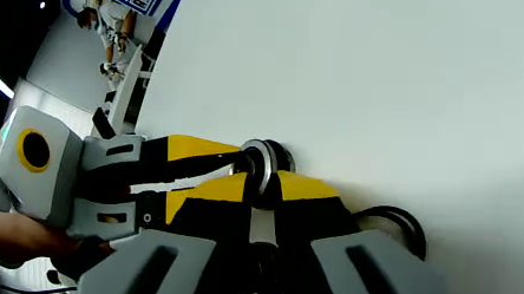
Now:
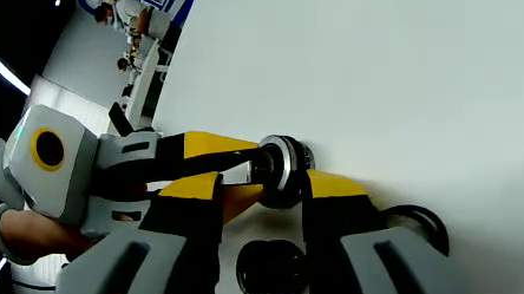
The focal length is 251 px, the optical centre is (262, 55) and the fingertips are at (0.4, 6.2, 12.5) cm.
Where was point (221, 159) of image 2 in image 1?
[204, 162]
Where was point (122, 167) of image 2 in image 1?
[106, 169]
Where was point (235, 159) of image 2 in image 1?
[218, 162]
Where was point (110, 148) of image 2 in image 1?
[94, 150]
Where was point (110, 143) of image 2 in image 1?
[94, 145]
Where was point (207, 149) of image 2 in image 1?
[190, 152]
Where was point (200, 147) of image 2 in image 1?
[183, 150]
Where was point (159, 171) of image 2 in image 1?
[144, 174]
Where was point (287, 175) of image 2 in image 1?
[267, 177]
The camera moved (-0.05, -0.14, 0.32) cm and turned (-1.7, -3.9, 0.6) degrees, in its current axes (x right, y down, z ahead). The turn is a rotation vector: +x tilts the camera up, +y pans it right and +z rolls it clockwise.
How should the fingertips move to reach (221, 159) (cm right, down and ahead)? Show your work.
Match in image 1: (204, 162)
Lens distortion: too large to triangulate
Depth by eye: about 14.1 cm
Right of the camera: about -2.5 cm
Down from the camera: about 6.3 cm
From the fingertips = (right, down, depth) - fingertips = (-2.5, 6.3, 14.1) - (0.4, 6.2, 12.5) = (-2.9, 0.1, 1.6) cm
If I closed now, would that point be between the fingertips? no
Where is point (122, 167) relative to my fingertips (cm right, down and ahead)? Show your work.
Match in image 1: (106, 169)
Lens distortion: too large to triangulate
Depth by eye: about 14.5 cm
Right of the camera: about -9.9 cm
Down from the camera: about 7.9 cm
From the fingertips = (right, down, depth) - fingertips = (-9.9, 7.9, 14.5) - (0.4, 6.2, 12.5) = (-10.3, 1.7, 2.0) cm
If I closed now, would that point be between the fingertips? no
